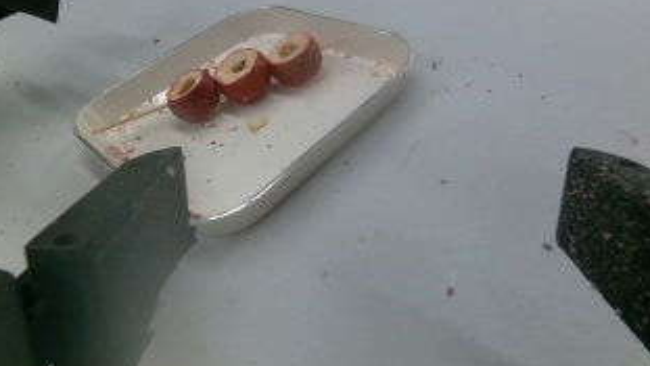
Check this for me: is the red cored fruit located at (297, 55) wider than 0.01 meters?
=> Yes
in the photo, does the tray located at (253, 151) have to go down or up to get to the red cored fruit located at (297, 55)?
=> Up
